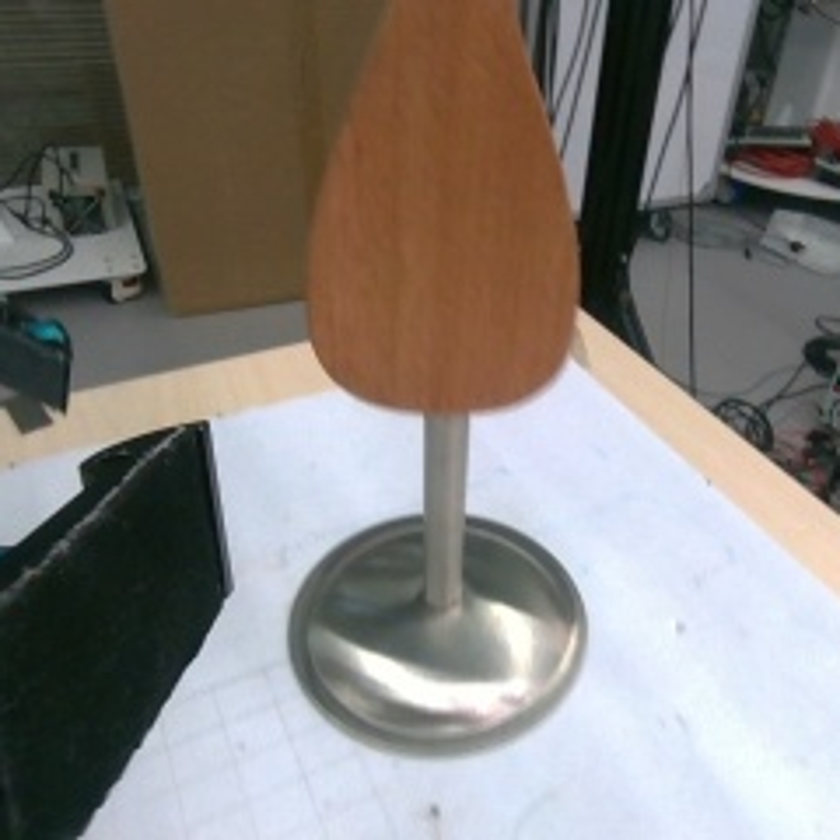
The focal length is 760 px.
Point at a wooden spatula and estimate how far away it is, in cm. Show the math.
Position in the image: (446, 236)
Opposite edges: (320, 206), (565, 206)
Size in the image = 565 - 320 = 245 px
Real size ≈ 6.3 cm
Depth = focal length · real size / size in the image = 760 · 6.3 / 245 = 19.5 cm
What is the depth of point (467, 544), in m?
0.418
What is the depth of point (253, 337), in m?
1.770
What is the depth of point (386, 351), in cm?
22.0
